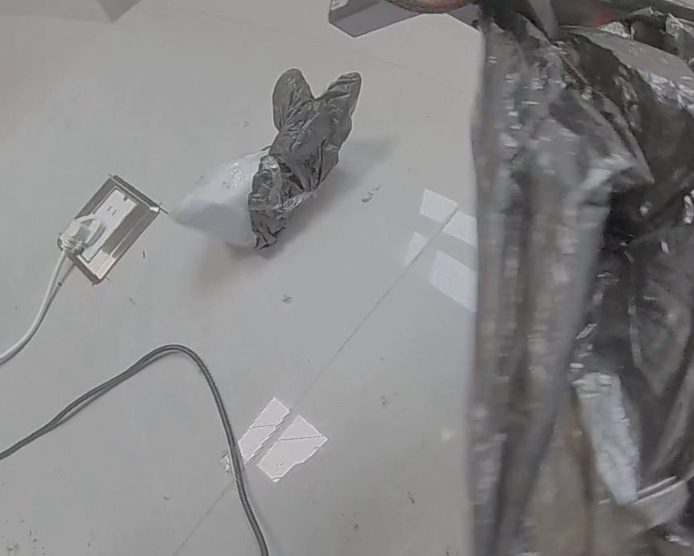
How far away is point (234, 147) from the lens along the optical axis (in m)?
0.499

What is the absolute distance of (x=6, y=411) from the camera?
0.395m

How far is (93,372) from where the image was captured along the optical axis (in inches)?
15.61

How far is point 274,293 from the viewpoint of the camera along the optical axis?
0.402 meters

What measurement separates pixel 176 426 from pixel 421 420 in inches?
8.96

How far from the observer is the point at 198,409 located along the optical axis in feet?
1.181

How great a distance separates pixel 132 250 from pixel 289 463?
30.7cm

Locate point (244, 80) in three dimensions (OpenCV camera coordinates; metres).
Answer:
(-0.131, -0.271, 0.556)

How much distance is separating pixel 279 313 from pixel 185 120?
32.3 cm

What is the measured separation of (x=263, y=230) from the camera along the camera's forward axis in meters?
0.398

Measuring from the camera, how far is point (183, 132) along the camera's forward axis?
530 millimetres

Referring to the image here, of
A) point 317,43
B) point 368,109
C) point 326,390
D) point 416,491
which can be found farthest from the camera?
point 317,43

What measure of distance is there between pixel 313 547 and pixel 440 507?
0.363 feet

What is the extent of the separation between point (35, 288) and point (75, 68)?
47.2 centimetres

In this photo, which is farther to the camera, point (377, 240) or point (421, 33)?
point (421, 33)

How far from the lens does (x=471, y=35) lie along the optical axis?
1.762 ft

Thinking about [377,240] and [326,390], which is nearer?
[326,390]

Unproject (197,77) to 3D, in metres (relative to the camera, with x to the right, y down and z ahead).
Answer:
(-0.204, -0.295, 0.580)

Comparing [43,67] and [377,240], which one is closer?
[377,240]

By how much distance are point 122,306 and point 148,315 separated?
1.57 inches

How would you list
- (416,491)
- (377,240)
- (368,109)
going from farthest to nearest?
1. (368,109)
2. (377,240)
3. (416,491)

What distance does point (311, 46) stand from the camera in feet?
1.858

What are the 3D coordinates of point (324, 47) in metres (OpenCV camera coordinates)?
(-0.026, -0.314, 0.561)
